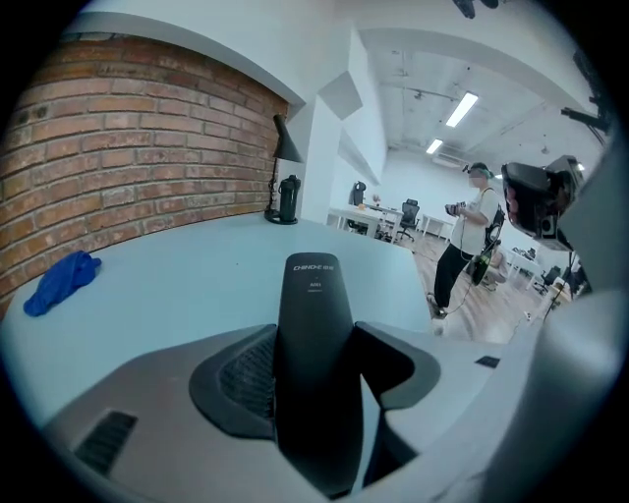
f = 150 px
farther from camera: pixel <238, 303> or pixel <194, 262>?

Pixel <194, 262>.

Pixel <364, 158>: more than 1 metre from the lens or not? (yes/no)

Yes.

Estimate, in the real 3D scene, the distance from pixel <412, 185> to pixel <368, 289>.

Around 6.18 metres.

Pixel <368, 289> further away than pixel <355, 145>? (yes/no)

No.

